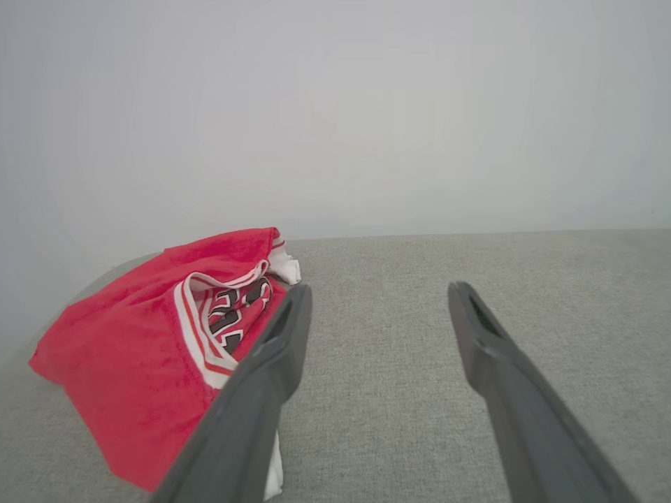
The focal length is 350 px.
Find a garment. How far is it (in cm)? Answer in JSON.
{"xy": [142, 350], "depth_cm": 20.6}
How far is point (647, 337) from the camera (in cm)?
27.1
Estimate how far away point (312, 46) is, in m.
0.487
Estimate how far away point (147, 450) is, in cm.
18.0
